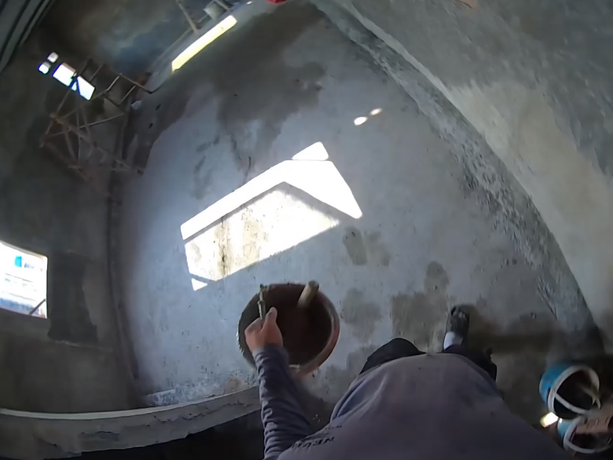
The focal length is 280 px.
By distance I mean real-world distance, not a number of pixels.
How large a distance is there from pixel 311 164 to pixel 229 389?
1.732m

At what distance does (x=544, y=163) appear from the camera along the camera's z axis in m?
0.872

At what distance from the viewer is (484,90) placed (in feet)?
3.396

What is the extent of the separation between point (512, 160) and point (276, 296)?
133.5 centimetres

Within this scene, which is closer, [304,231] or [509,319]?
[509,319]

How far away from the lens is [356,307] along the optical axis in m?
1.581

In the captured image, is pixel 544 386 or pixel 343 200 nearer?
pixel 544 386

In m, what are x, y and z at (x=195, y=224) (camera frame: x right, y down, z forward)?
(-0.994, -0.047, 2.364)

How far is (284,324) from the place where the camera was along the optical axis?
857mm

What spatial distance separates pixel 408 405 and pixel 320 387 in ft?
4.763

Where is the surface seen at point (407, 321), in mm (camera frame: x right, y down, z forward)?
(550, 520, 1438)

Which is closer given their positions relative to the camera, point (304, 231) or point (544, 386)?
point (544, 386)

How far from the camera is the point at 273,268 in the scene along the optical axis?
1.899 meters

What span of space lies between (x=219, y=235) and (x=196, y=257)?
0.337 m

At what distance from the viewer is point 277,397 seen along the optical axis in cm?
45.6

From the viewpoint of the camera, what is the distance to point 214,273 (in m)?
2.179

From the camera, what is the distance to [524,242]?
1.193m

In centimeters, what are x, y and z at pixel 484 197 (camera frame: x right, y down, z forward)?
(102.3, -18.8, 137.8)

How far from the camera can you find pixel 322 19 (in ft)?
7.399

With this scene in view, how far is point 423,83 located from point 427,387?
76.90 inches

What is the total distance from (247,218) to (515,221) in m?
1.855
